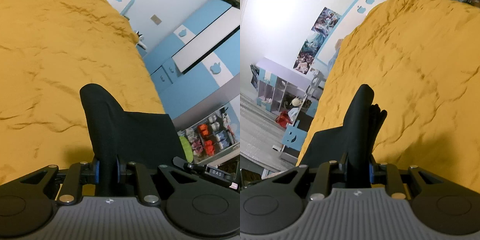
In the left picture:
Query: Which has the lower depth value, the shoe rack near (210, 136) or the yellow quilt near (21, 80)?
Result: the yellow quilt
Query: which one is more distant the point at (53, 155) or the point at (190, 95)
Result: the point at (190, 95)
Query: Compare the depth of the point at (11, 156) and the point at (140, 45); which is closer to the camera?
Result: the point at (11, 156)
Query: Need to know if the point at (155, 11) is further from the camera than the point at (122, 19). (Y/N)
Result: Y
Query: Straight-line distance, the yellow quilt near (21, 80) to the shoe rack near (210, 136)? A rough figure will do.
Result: 1.8 m
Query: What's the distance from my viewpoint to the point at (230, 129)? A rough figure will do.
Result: 1.3 m
